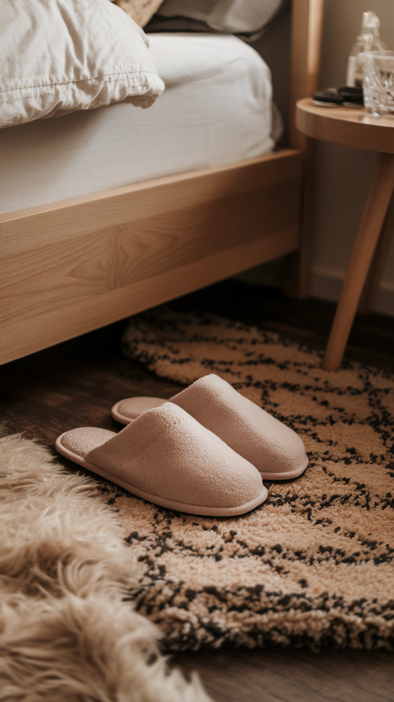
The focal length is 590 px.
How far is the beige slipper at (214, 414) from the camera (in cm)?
77.6
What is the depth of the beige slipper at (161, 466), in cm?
71.0
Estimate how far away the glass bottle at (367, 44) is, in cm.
116.0
